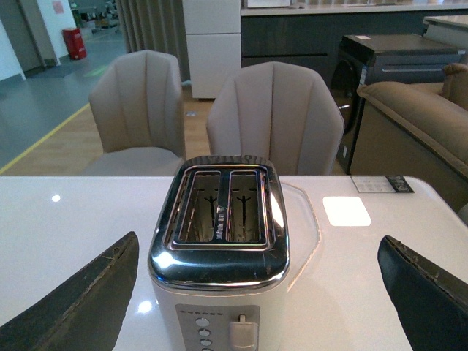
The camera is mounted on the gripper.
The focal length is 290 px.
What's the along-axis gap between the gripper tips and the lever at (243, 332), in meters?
0.10 m.

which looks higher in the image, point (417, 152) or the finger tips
Point (417, 152).

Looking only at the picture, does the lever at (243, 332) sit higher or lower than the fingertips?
Lower.

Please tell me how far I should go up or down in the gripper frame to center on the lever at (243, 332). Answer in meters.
0.22 m down.

